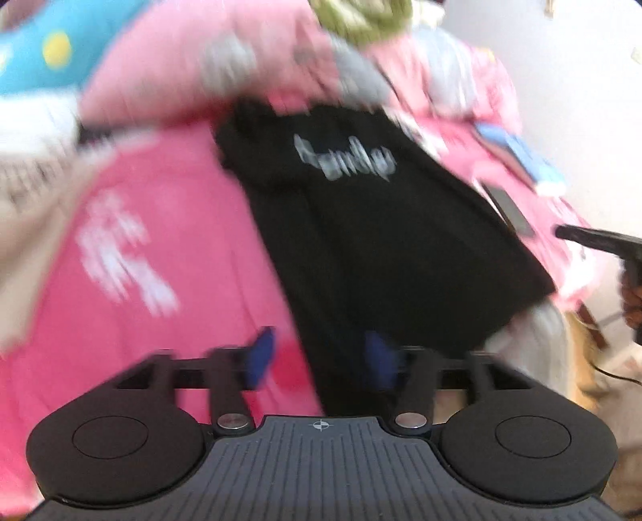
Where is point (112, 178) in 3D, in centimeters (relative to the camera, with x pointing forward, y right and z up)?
(29.2, -25.7, 10.4)

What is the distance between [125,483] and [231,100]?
49.8 centimetres

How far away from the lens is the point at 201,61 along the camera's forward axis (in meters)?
0.322

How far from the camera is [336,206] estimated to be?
351 millimetres

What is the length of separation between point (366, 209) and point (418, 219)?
0.243ft

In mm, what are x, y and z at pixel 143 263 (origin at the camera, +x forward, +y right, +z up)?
(230, -156, 1)

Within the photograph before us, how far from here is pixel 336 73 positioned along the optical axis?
52.4 cm

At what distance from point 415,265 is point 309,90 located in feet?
1.457

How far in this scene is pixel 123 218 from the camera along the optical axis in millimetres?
257

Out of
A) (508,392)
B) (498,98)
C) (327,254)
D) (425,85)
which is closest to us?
(508,392)

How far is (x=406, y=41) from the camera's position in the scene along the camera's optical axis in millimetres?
524

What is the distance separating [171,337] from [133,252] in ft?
0.312

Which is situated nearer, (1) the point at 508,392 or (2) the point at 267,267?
(1) the point at 508,392

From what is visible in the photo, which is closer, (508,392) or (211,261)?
(508,392)

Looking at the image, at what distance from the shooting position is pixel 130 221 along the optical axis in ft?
0.842

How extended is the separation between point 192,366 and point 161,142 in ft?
1.297

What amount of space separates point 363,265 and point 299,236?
7.0 cm

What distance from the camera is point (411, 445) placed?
0.169 ft

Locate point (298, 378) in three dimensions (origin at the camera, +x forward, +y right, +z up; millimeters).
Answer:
(208, -18, -83)

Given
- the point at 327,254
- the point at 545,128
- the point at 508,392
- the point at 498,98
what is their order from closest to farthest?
the point at 508,392 → the point at 327,254 → the point at 498,98 → the point at 545,128

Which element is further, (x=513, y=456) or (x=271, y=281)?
(x=271, y=281)

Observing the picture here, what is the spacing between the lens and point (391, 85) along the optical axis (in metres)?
0.593

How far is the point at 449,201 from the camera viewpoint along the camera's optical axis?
0.437 m
